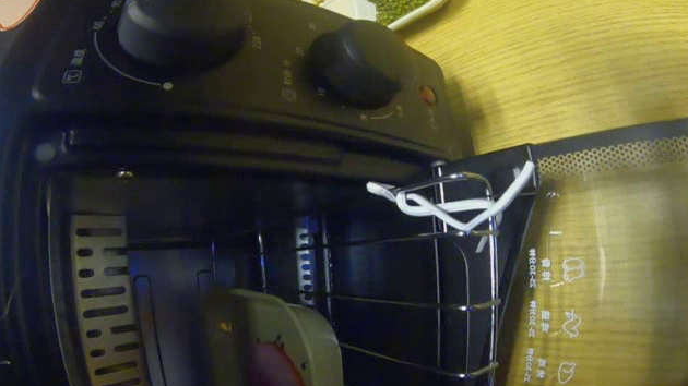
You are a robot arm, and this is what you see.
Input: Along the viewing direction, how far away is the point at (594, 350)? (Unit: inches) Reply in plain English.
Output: Roughly 4.5 inches.
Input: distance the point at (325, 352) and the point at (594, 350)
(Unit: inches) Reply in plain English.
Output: Roughly 4.9 inches in a straight line.
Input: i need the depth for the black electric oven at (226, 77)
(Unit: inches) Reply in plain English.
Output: Roughly 3.9 inches.
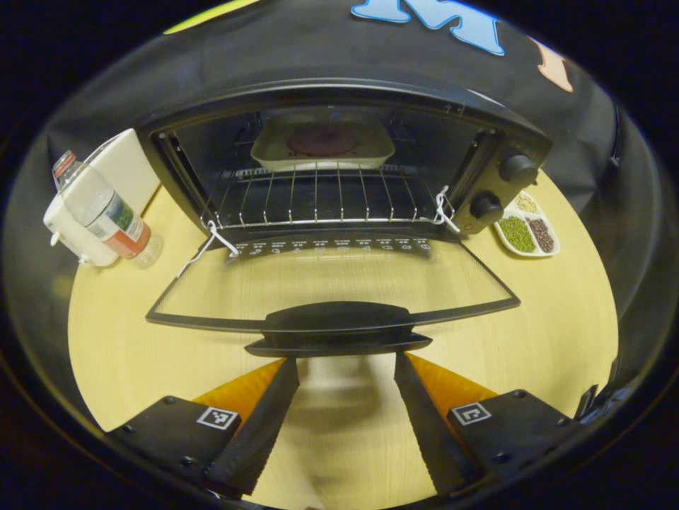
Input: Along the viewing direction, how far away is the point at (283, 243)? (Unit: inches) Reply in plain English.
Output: Roughly 10.2 inches.
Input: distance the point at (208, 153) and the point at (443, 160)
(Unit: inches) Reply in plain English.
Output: Roughly 9.5 inches in a straight line.
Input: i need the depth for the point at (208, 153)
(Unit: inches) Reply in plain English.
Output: Roughly 7.0 inches.
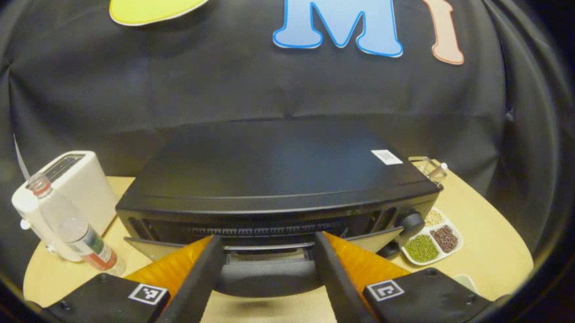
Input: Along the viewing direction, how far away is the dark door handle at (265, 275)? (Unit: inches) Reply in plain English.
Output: Roughly 5.3 inches.
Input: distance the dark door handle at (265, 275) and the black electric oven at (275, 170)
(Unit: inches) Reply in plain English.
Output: Roughly 4.9 inches in a straight line.
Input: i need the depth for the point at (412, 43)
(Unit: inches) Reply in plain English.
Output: Roughly 16.9 inches.
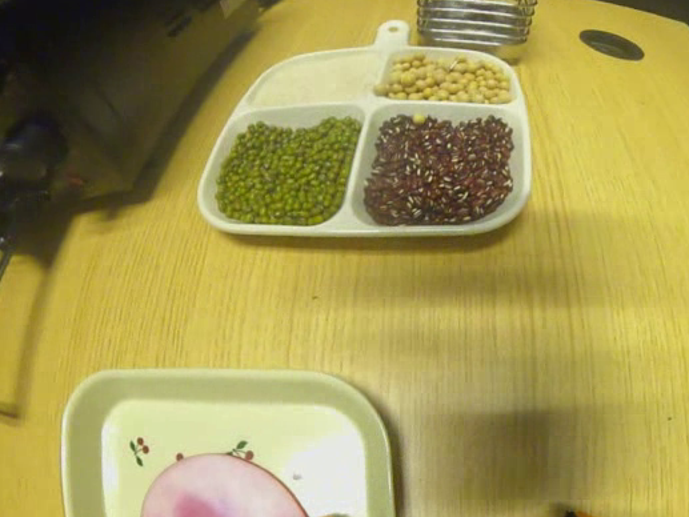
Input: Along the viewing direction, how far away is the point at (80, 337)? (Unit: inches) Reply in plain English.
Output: Roughly 7.8 inches.
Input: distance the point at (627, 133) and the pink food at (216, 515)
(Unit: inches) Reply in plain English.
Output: Roughly 12.0 inches in a straight line.
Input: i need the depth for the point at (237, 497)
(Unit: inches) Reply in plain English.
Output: Roughly 5.4 inches.
